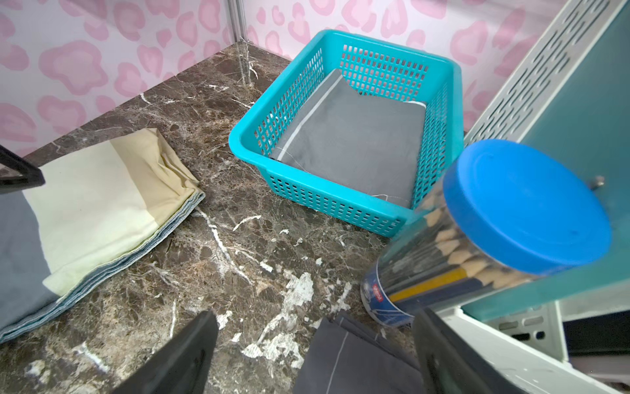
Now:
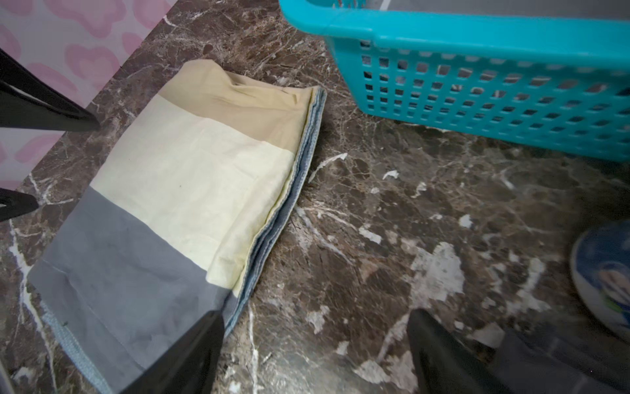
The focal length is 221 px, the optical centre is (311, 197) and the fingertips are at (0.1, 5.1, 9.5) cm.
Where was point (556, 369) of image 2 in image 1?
[339, 331]
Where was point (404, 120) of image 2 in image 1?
[296, 201]
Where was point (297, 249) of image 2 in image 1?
[217, 274]
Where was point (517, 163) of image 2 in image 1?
[348, 232]
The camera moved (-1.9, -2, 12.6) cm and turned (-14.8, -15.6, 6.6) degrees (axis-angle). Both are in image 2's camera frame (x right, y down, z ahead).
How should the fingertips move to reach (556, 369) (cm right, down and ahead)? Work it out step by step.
Same point in image 1: (339, 331)
Lens distortion: small
Without the rotation = (339, 331) rotated by (14.8, 15.6, -6.6) degrees = (409, 262)
Shift in x = 409 - 556 = -147 px
Pixels from centre = 409 - 311 = 98 px
Depth = (focal length * move right - pixels from centre * move ahead) / shift = (221 * (-1.9) - 98 * 12.6) / (-147) = (-419.9 - 1234.8) / (-147) = -1654.7 / (-147) = 11.3 cm
Right of the camera ≈ 12.6 cm
Down from the camera ≈ 8.2 cm
From the fingertips = (right, down, depth) - fingertips = (12.6, 8.2, 11.3) - (0.1, 5.1, 9.5) = (12.5, 3.1, 1.8) cm
Would the fingertips close on that exact spot? no
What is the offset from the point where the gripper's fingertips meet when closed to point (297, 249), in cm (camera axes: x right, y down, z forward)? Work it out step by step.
Same point in image 1: (217, 274)
Lens distortion: small, but non-square pixels can throw off triangulation
Depth by eye ≈ 18.4 cm
Right of the camera ≈ -1.2 cm
Down from the camera ≈ 4.0 cm
From the fingertips = (right, down, depth) - fingertips = (-1.2, 4.0, 18.4) - (0.1, 5.1, 9.5) = (-1.3, -1.1, 8.9) cm
Would the fingertips close on that exact spot? no
